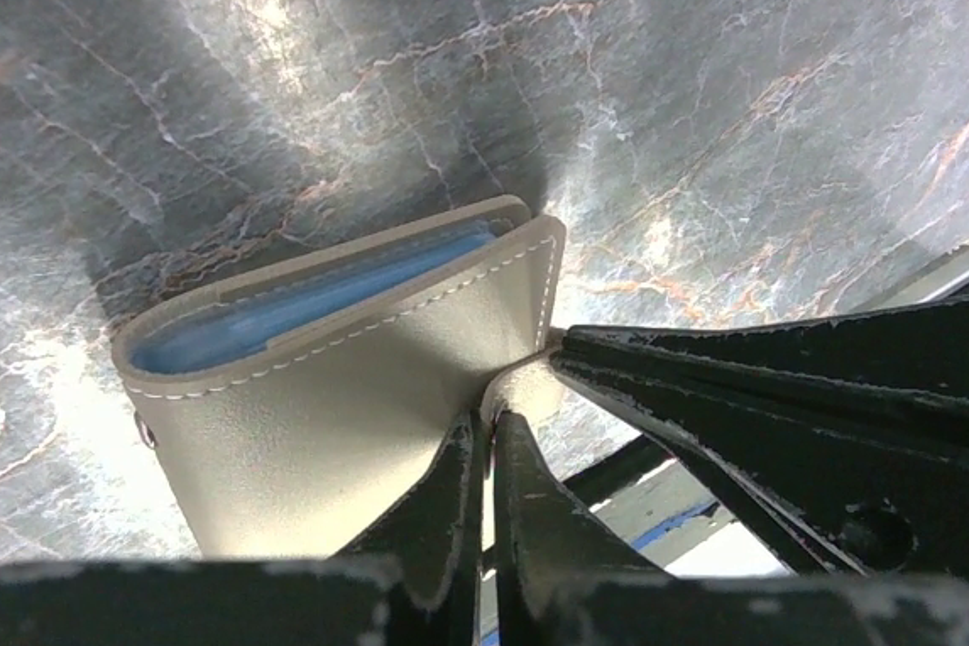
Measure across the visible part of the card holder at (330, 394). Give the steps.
True span ≈ 7.4 cm
Edge pixels: (156, 453), (547, 333)
Span in pixels = √((547 − 156)² + (453 − 333)²) = 409 px
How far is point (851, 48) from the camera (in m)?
0.165
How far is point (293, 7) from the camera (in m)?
0.093
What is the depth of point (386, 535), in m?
0.086
